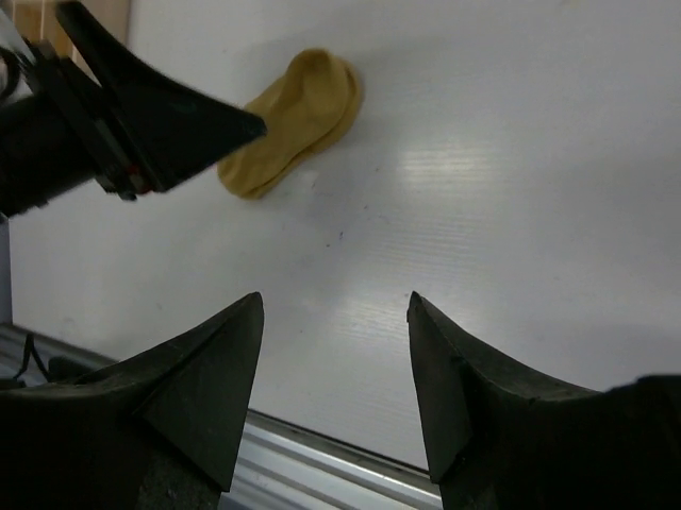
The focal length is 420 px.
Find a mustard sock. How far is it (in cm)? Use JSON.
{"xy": [309, 108], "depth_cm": 34.6}
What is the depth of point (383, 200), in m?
0.333
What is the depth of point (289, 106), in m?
0.356
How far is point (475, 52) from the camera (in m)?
0.291
